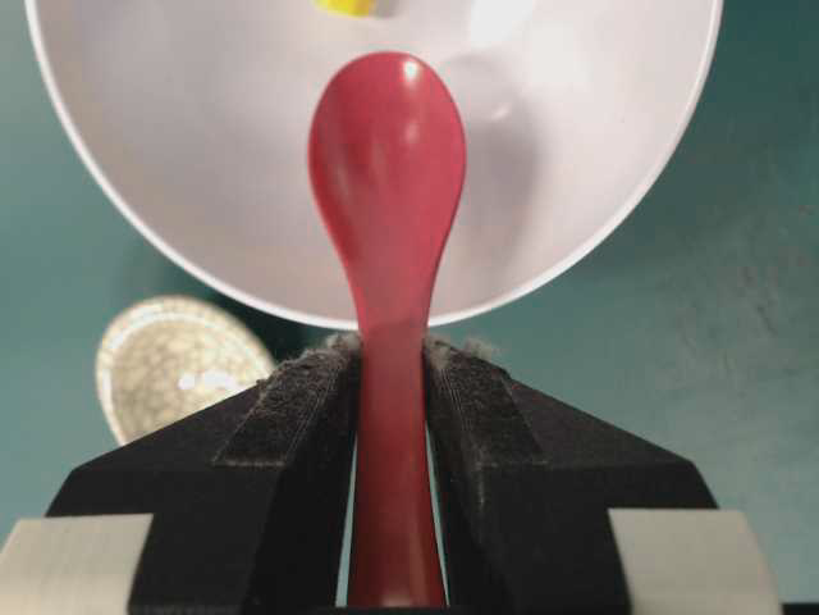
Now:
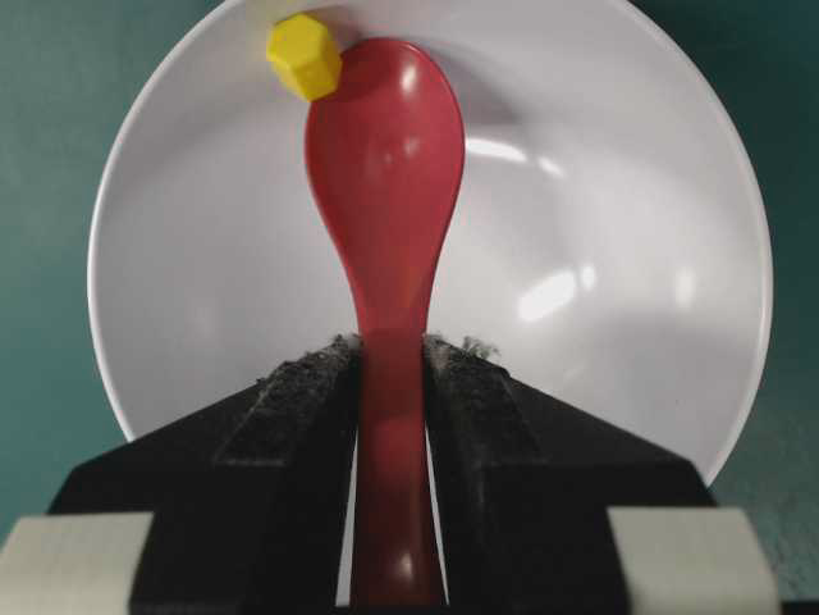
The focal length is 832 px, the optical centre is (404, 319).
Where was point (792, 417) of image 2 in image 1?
[753, 62]
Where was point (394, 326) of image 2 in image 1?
moved
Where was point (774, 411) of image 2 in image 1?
[734, 57]
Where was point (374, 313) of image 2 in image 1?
moved
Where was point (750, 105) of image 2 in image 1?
out of view
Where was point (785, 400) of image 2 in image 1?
[746, 43]
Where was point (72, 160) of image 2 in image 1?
out of view
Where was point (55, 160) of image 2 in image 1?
out of view
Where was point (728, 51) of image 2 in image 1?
out of view
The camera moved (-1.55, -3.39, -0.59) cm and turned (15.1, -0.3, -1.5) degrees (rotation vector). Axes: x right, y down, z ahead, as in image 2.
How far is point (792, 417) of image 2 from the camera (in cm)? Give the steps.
Match in image 1: (753, 62)
Lens distortion: small
With the camera's turn undone = (753, 62) rotated by (-15.1, 0.3, 1.5) degrees = (747, 297)
Parallax in y = 297 - 417 = -120 px
Pixels from centre = 297 - 319 = -22 px
Depth = (focal length × move down - pixels from centre × move ahead) / parallax = (832 × (-3.39) - (-22) × (-0.59)) / (-120) = (-2820.48 - 12.98) / (-120) = -2833.46 / (-120) = 23.6 cm
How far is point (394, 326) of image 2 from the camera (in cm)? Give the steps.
Match in image 1: it moved, so can't triangulate
Estimated depth ≈ 16.5 cm
